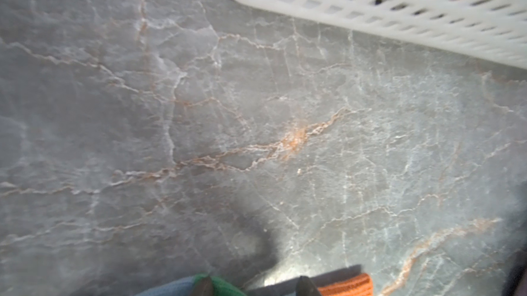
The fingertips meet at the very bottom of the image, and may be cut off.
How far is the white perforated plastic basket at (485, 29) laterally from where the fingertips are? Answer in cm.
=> 10.8 centimeters right
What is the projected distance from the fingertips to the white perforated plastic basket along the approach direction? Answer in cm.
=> ~4.8 centimeters
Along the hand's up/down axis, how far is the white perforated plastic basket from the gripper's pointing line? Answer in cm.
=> 10.2 centimeters up
